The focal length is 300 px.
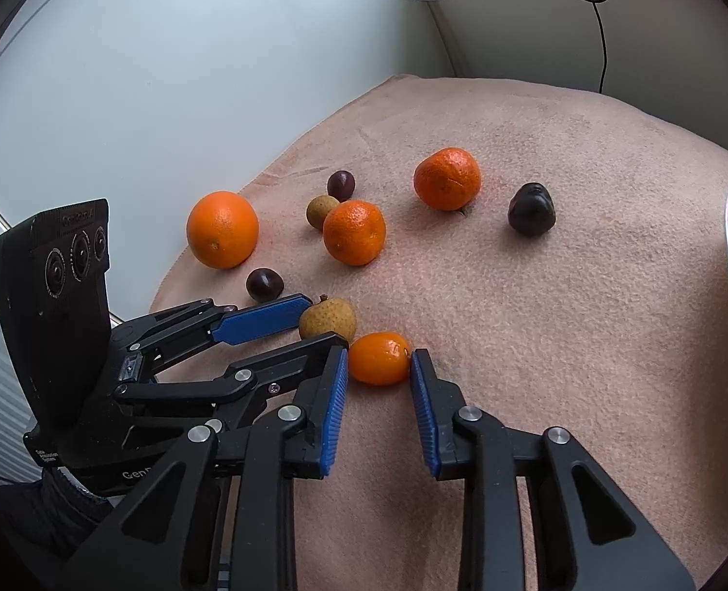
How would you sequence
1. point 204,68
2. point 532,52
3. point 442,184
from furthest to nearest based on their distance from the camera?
point 532,52
point 204,68
point 442,184

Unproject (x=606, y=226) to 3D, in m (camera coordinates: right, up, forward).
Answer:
(0.124, 0.034, 0.112)

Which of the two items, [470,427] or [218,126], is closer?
[470,427]

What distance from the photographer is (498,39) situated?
0.900 feet

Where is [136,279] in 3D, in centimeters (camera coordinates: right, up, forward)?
(-24.9, 1.4, 25.7)

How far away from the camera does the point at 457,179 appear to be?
0.478ft

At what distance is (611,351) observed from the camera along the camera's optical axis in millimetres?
88

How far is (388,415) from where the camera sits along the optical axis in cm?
11.8

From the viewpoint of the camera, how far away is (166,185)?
24.0cm

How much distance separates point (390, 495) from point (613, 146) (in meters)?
0.244

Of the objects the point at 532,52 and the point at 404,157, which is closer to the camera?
the point at 404,157

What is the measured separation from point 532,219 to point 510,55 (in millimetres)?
372

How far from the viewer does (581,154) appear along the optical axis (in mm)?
140

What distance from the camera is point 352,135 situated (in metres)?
0.277

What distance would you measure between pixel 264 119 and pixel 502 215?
0.269 m

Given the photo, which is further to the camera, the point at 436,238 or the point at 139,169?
the point at 139,169

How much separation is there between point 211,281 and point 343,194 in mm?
139

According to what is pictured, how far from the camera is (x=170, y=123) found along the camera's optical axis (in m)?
0.210

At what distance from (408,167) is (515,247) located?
110mm

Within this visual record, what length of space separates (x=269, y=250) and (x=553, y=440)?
221 millimetres

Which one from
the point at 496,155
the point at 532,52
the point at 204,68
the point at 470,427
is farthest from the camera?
the point at 532,52

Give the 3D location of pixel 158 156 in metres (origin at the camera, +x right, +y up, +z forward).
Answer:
(-0.204, 0.133, 0.218)

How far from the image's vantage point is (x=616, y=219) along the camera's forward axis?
11.1cm
